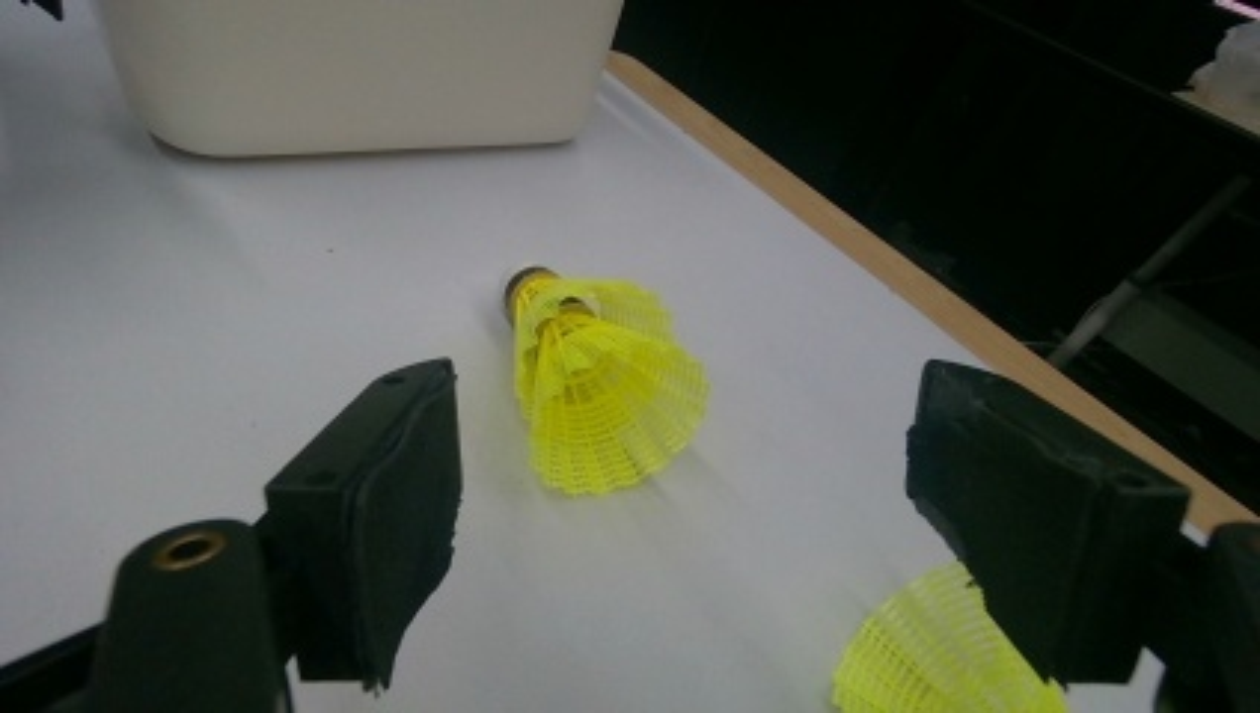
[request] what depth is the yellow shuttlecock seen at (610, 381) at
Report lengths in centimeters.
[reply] It's about 24.8 cm away.
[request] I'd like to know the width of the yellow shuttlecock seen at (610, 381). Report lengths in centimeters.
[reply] It's about 6.3 cm across.
